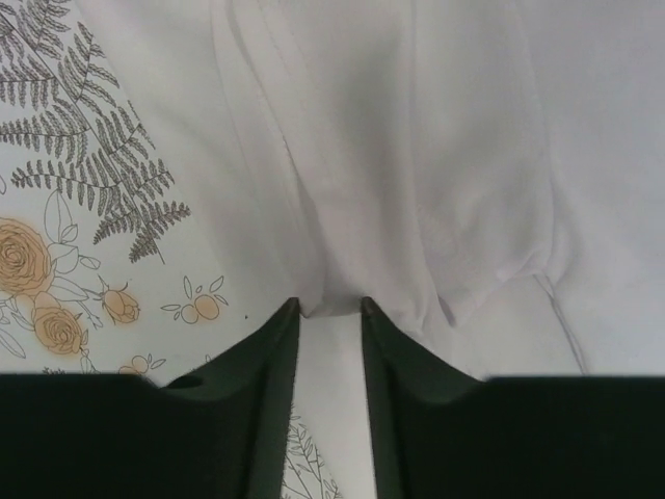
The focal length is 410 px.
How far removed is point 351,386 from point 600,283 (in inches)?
4.58

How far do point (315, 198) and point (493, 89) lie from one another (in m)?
0.076

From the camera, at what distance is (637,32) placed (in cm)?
14.3

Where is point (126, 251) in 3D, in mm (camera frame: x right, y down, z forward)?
(-96, -1, 188)

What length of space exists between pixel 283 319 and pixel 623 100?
0.146 meters

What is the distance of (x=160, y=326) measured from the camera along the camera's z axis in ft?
0.648

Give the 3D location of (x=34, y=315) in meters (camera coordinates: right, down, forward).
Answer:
(-0.151, 0.031, 0.204)

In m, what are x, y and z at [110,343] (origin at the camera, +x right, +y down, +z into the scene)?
(-0.112, 0.045, 0.204)

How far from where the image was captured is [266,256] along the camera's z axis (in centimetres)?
18.1

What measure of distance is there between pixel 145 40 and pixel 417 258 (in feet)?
0.451

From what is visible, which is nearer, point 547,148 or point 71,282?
point 547,148

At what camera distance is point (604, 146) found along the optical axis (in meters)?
0.152

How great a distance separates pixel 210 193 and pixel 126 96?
0.052 metres

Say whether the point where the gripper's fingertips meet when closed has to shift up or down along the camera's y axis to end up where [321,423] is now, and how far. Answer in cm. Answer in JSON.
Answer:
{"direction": "down", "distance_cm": 6.5}

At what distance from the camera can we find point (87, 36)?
16.4cm

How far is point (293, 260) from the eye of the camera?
0.170 metres

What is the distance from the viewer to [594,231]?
160mm

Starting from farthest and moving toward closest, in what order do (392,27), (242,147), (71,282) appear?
1. (71,282)
2. (242,147)
3. (392,27)

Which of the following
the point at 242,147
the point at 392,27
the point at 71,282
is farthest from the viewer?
the point at 71,282

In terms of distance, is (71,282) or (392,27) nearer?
(392,27)

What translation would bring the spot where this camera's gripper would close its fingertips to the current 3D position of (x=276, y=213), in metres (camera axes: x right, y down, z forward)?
(-0.021, -0.035, 0.017)

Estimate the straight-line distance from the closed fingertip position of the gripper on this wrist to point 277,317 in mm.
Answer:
31

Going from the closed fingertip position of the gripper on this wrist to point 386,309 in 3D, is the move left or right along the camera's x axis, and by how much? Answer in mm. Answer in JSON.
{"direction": "right", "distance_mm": 22}

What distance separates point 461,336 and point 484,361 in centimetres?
1.8

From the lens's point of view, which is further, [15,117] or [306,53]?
[15,117]

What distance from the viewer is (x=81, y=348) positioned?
207mm

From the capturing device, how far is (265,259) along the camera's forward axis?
182mm
